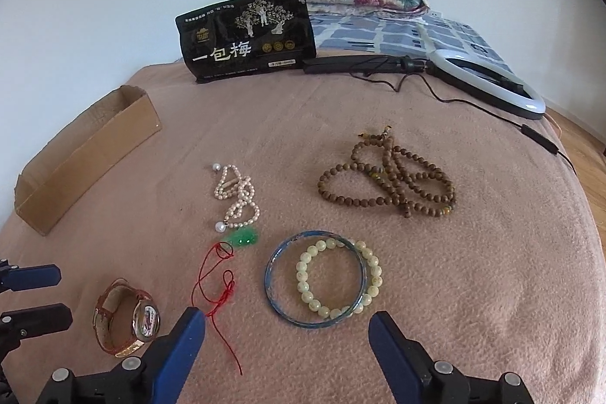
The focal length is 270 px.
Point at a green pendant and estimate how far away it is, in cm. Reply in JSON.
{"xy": [243, 237], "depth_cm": 21.0}
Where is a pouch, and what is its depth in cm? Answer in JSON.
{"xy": [247, 33], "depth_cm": 35.4}
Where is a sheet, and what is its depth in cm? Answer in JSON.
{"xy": [390, 33], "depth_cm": 56.6}
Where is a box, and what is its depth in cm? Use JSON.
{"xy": [86, 159], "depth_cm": 27.2}
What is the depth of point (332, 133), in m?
0.271
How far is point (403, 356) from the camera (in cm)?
7.5
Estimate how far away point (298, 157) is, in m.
0.255
